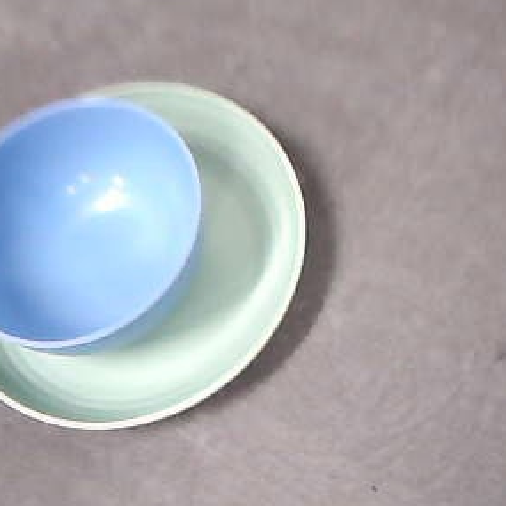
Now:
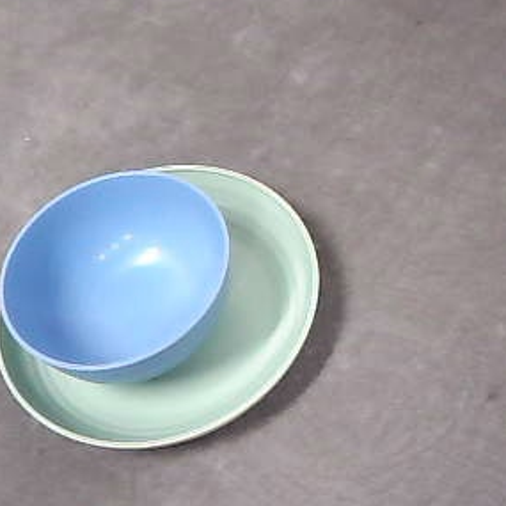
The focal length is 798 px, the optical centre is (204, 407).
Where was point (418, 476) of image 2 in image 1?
[418, 450]
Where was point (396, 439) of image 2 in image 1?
[394, 408]
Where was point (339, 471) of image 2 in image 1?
[332, 445]
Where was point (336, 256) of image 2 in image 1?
[325, 190]
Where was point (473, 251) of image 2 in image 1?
[481, 181]
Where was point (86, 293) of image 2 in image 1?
[44, 245]
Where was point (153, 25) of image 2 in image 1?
out of view
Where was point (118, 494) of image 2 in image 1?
[92, 474]
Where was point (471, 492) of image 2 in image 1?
[477, 468]
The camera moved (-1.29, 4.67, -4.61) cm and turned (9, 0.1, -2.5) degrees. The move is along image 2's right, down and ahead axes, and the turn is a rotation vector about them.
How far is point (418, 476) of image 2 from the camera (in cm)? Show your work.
In image 1: (418, 450)
Lens distortion: small
Without the rotation = (418, 450) rotated by (-9, -0.1, 2.5) degrees = (416, 587)
Parallax in y = 587 − 476 = 111 px
Pixels from centre = 587 − 407 = 180 px
Depth = (focal length × move down − pixels from centre × move ahead) / parallax = (798 × 4.67 − 180 × (-4.61)) / 111 = (3726.66 − (-829.8)) / 111 = 4556.46 / 111 = 41.0 cm
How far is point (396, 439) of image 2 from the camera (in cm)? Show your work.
In image 1: (394, 408)
Lens distortion: small
Without the rotation = (394, 408) rotated by (-9, -0.1, 2.5) degrees = (392, 543)
Parallax in y = 543 − 439 = 104 px
Pixels from centre = 543 − 407 = 136 px
Depth = (focal length × move down − pixels from centre × move ahead) / parallax = (798 × 4.67 − 136 × (-4.61)) / 104 = (3726.66 − (-626.96)) / 104 = 4353.62 / 104 = 41.9 cm
